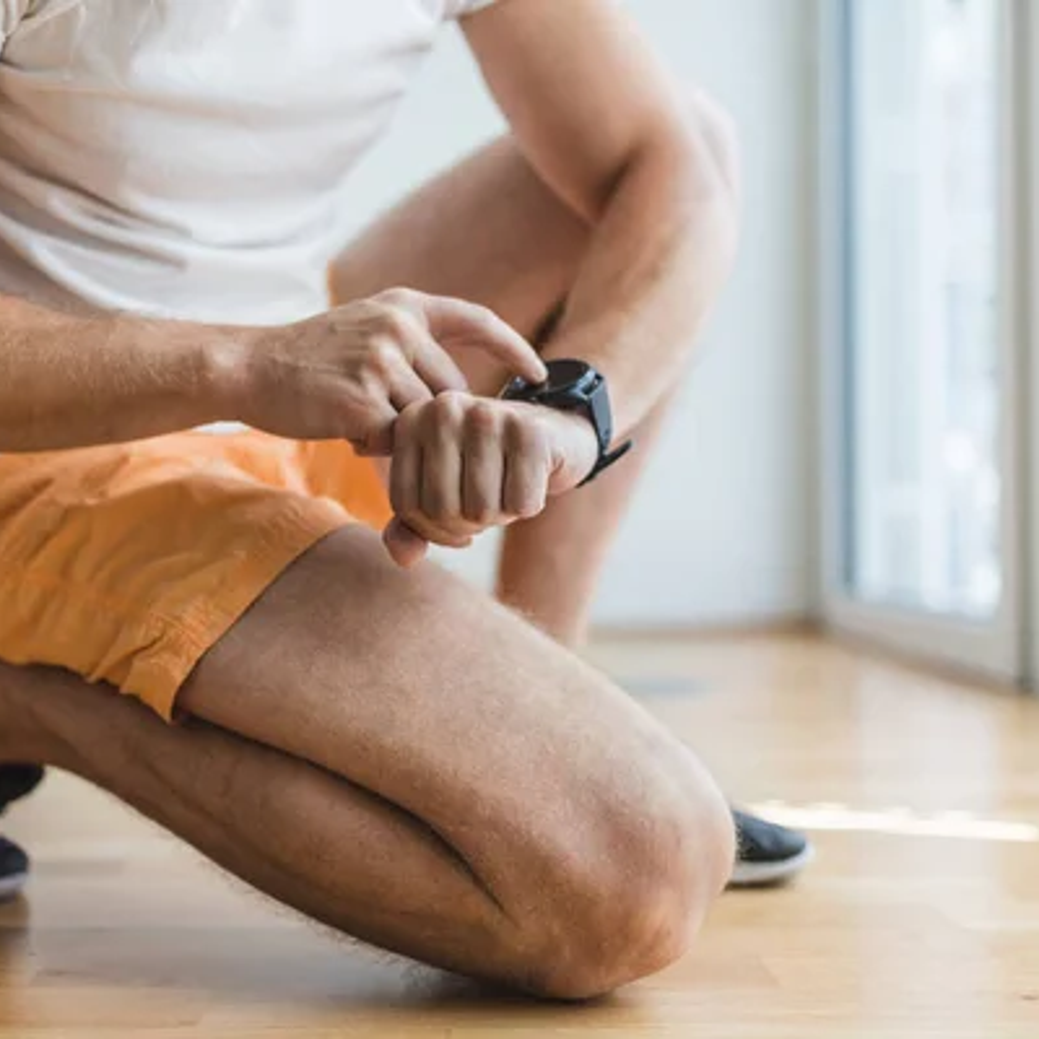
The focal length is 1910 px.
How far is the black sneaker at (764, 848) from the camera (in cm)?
145.6
